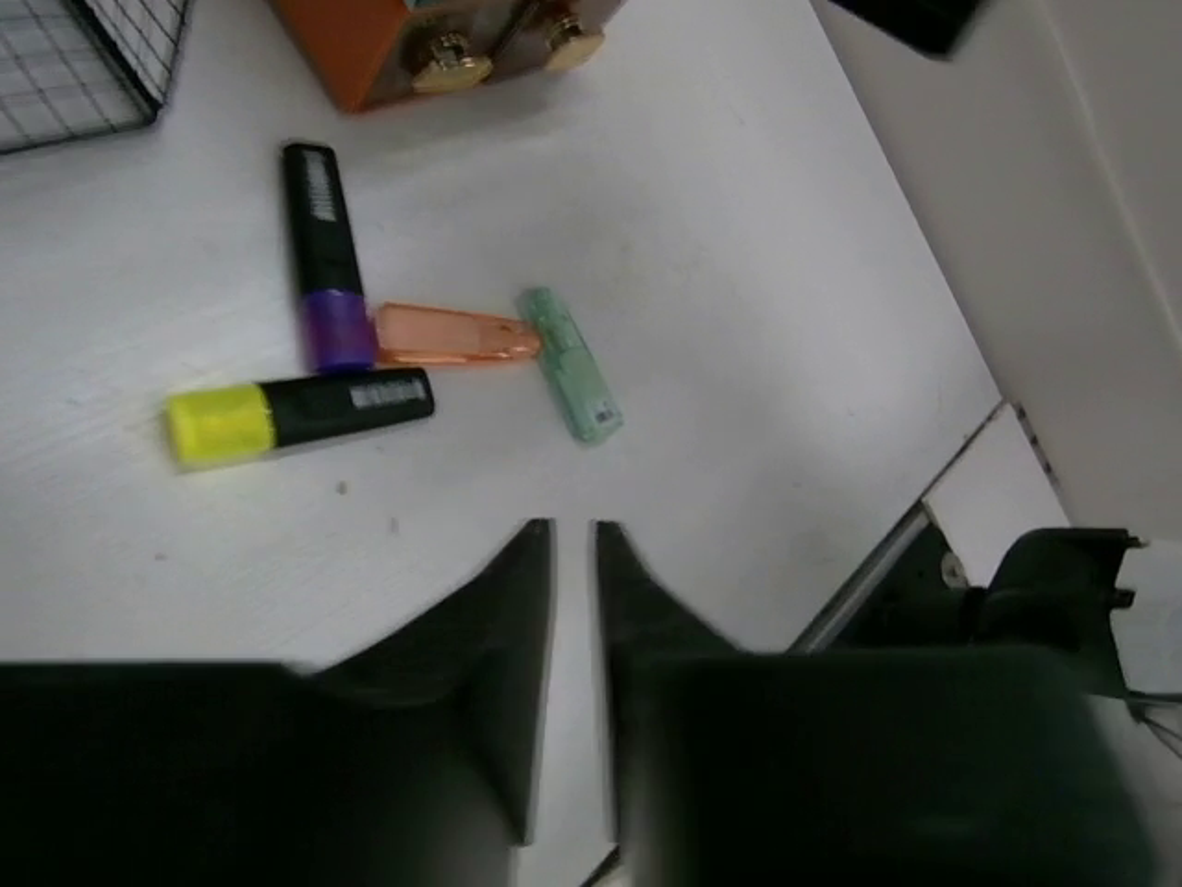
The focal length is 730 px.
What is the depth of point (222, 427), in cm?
26.7
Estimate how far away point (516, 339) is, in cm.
35.6
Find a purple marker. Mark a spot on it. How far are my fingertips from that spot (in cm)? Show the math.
Where the fingertips would meet: at (567, 532), depth ≈ 14.9 cm
Purple marker: at (342, 346), depth ≈ 29.9 cm
Ahead = object depth - fingertip depth = 29.9 - 14.9 = 15.0 cm
Right of the fingertips ≈ -9.9 cm
Down from the fingertips ≈ -6.1 cm
Total distance = √(ahead² + right² + down²) = √(15.0² + (-9.9)² + (-6.1)²) = 19.0 cm
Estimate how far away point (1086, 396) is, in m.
0.626
